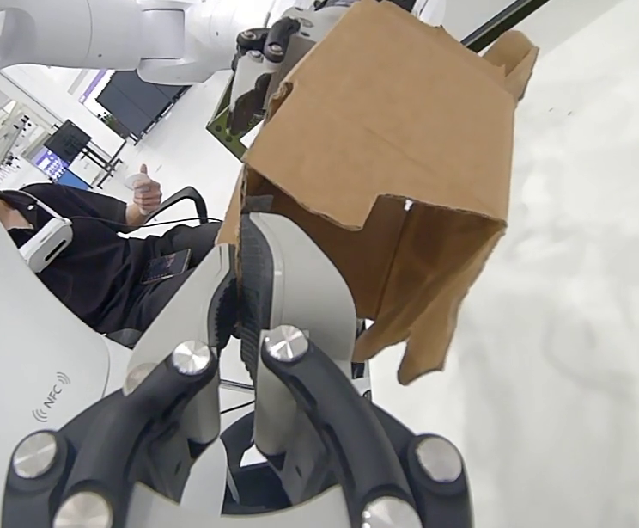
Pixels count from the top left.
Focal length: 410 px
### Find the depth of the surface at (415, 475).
About 0.073 m.

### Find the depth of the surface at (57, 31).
About 0.364 m.

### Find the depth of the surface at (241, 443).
About 0.828 m.

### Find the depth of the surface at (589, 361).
About 0.299 m.

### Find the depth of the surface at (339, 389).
About 0.078 m.

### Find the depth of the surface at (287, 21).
About 0.218 m.

